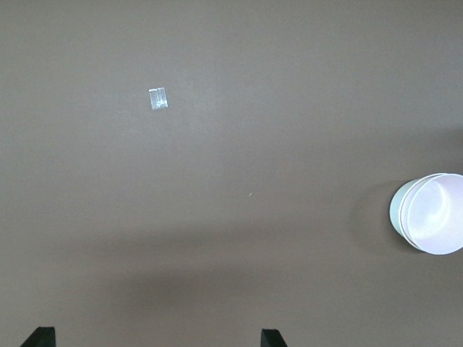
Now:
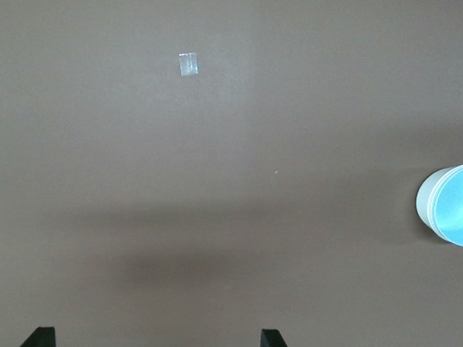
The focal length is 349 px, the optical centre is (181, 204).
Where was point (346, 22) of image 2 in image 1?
[304, 50]
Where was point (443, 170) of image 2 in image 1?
[413, 182]
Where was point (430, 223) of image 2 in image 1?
[404, 234]
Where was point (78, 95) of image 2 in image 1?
[56, 134]
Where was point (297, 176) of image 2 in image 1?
[271, 196]
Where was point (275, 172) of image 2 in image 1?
[250, 194]
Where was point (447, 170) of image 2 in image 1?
[416, 181]
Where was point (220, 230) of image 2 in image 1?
[201, 254]
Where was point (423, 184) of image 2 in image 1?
[394, 196]
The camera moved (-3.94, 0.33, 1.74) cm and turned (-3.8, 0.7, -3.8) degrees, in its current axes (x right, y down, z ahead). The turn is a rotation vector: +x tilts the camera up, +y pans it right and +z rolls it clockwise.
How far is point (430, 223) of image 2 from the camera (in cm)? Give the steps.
Same point in image 1: (404, 234)
Lens distortion: small
Corrected for the turn = (404, 234) rotated by (3.8, -0.7, 3.8) degrees = (395, 225)
Shift in x = 395 − 430 = -35 px
Pixels from centre = 395 − 181 = 214 px
Depth = (focal length × move right − pixels from centre × move ahead) / shift = (349 × (-3.94) − 214 × 1.74) / (-35) = (-1375.06 − 372.36) / (-35) = -1747.42 / (-35) = 49.9 cm
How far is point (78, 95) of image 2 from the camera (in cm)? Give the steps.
Same point in image 1: (56, 134)
Lens distortion: small
Corrected for the turn = (56, 134) rotated by (3.8, -0.7, 3.8) degrees = (55, 101)
Shift in x = 55 − 78 = -23 px
Pixels from centre = 55 − 181 = -126 px
Depth = (focal length × move right − pixels from centre × move ahead) / shift = (349 × (-3.94) − (-126) × 1.74) / (-23) = (-1375.06 − (-219.24)) / (-23) = -1155.82 / (-23) = 50.3 cm
